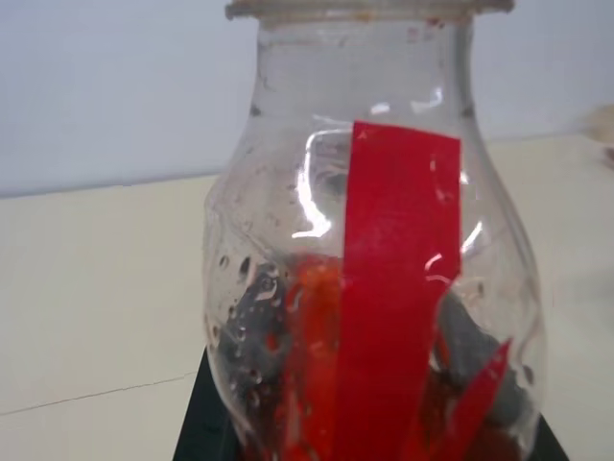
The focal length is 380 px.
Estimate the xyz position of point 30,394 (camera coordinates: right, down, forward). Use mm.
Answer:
(-183, 107, 248)

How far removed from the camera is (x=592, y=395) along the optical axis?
0.220 m

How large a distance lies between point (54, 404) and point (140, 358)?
5.5 cm

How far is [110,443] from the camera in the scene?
0.214 m

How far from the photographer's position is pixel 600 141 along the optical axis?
0.587 m

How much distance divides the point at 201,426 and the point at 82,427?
0.708 ft

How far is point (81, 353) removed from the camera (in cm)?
27.6

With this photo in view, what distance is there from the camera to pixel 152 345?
280 mm

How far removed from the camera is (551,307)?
10.88 inches

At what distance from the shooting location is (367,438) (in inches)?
1.91

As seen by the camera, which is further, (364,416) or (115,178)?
(115,178)

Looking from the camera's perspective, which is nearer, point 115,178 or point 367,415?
point 367,415

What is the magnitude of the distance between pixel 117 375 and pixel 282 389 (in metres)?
0.219

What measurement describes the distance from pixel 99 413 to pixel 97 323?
0.093 metres

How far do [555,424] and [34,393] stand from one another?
318 mm

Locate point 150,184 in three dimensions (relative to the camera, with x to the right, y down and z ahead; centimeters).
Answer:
(-24.0, -7.1, 57.6)

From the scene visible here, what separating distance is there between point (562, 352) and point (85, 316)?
0.358 m

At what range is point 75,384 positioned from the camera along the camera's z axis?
0.252 meters

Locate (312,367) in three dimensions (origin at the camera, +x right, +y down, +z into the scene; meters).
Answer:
(0.001, 0.033, 0.094)

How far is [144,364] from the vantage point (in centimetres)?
26.4
